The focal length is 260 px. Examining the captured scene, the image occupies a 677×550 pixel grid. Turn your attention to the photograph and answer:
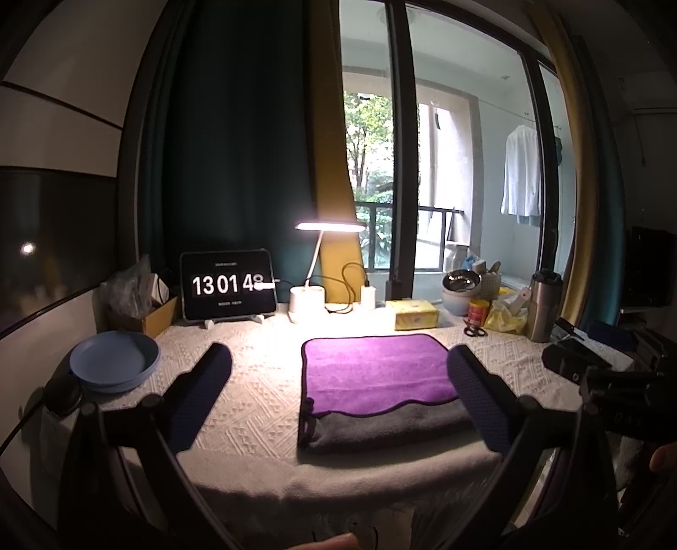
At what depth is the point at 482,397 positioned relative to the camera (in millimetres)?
75

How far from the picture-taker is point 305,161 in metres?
0.630

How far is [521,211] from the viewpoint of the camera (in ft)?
5.480

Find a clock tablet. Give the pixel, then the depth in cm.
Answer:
[228, 283], 63.0 cm

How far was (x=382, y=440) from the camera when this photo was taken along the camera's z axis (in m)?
0.258

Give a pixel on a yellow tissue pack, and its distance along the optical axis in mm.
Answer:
(412, 314), 610 mm

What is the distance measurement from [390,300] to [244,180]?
53.0 centimetres

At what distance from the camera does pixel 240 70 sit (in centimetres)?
53.2

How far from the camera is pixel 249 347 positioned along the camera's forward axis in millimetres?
502

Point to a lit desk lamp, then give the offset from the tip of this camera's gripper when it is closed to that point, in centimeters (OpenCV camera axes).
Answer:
(306, 303), offset (-7.7, 4.4, 54.6)

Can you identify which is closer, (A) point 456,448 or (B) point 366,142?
(A) point 456,448

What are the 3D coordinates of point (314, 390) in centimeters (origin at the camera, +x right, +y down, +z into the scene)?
(-3.4, 18.5, 37.9)

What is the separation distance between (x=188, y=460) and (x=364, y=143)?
8.291 feet

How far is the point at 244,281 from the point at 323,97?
53.0cm

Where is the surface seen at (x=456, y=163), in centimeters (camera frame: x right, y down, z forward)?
(132.6, -119.6, 243.5)

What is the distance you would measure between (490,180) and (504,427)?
2846 mm

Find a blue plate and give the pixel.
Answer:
[114, 360]

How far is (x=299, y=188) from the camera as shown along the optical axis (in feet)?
2.135

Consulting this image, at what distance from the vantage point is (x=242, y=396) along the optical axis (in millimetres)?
347

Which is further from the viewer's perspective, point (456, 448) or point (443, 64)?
point (443, 64)

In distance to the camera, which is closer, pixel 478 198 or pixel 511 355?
pixel 511 355
